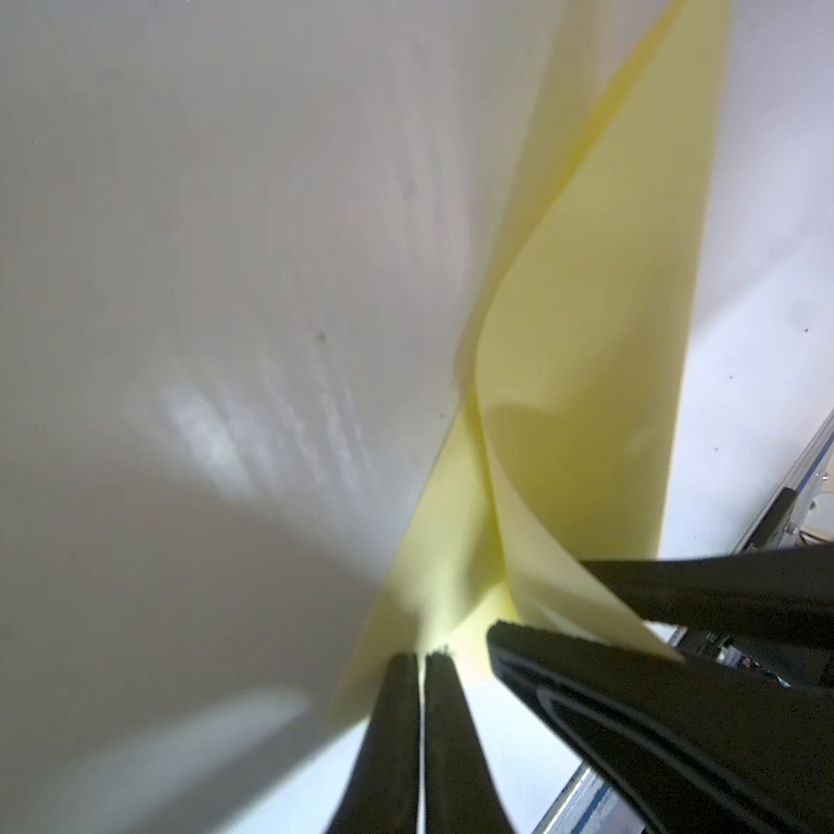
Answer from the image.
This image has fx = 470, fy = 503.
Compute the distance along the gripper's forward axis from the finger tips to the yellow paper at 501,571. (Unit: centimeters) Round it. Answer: 2
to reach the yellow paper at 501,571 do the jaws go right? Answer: Yes
